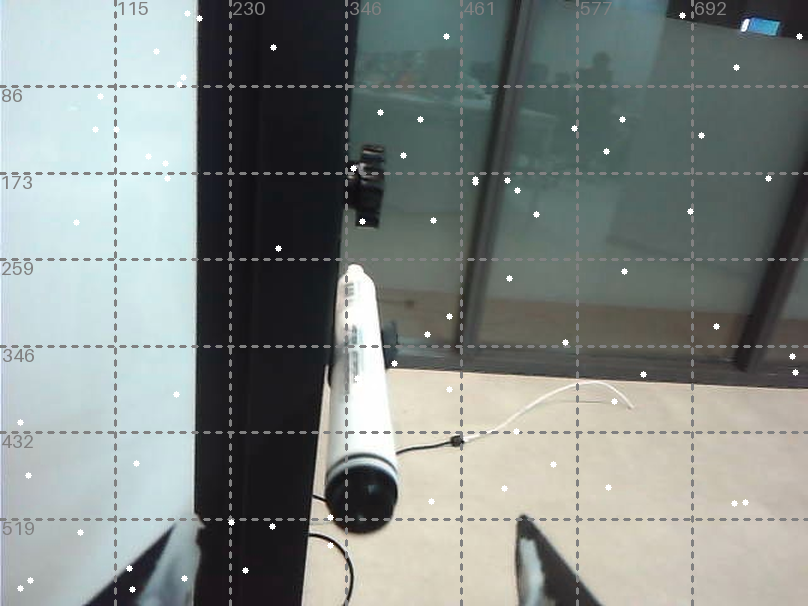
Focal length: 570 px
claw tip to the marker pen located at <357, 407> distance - 43 mm.
